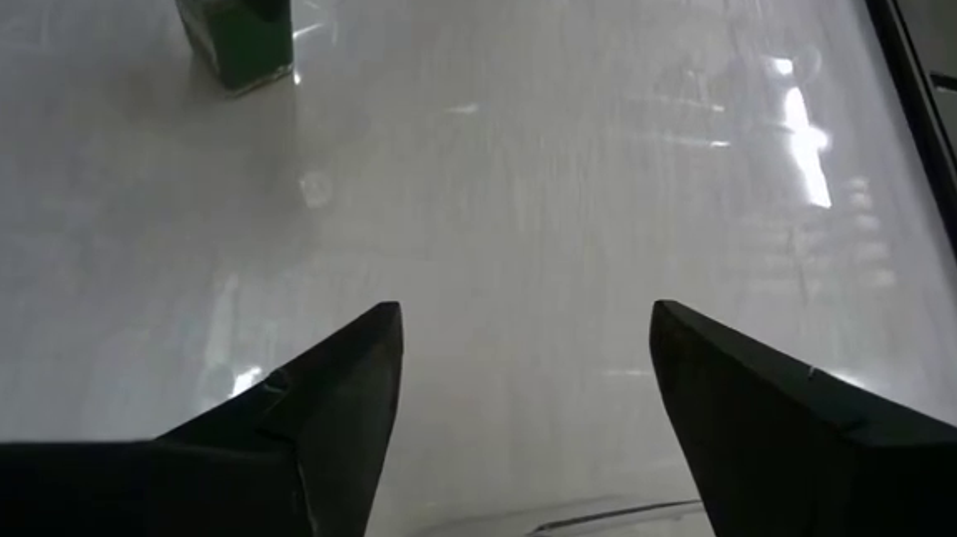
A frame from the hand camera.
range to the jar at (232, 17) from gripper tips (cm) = 22
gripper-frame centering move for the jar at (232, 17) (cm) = 13 to the left; 6 up
